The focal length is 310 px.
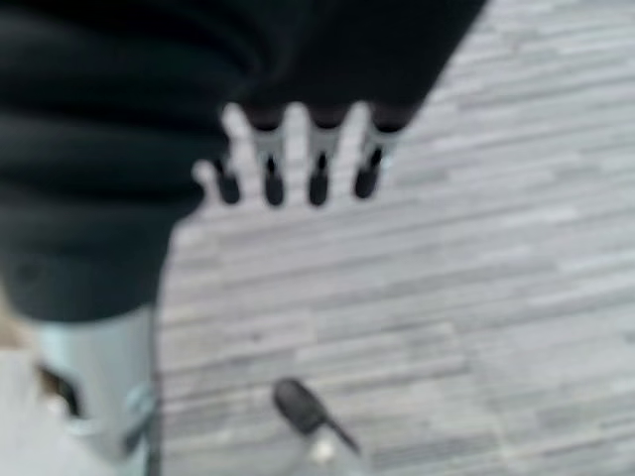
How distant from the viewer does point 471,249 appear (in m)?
0.587

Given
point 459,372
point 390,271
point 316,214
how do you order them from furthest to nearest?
point 316,214 → point 390,271 → point 459,372

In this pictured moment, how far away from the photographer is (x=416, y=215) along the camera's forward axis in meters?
0.629

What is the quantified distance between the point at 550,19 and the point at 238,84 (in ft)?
3.729

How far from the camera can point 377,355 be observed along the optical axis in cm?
53.7

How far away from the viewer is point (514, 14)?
0.821 meters

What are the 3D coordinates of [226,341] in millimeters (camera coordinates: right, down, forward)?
(-140, 164, 580)

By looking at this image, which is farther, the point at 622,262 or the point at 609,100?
the point at 609,100

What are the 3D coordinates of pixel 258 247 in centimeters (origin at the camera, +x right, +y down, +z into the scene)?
(-9.2, -1.2, 65.1)

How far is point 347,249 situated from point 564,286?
375 mm

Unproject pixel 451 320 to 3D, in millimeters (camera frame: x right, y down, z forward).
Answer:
(258, 117, 542)

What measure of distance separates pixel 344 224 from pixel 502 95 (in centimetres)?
48.3

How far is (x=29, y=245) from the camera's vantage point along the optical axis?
0.091m

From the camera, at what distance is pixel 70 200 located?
0.065 metres

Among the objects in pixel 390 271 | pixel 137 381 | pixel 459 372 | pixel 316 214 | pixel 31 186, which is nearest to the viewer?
pixel 31 186

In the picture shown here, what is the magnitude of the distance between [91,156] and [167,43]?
0.026 m

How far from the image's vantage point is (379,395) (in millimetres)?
514

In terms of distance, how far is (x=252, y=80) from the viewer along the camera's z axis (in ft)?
0.219

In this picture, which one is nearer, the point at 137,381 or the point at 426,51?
the point at 426,51

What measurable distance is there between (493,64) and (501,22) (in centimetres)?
17.0

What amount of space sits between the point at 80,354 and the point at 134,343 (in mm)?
22

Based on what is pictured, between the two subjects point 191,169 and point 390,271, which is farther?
point 390,271

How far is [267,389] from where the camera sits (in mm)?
539
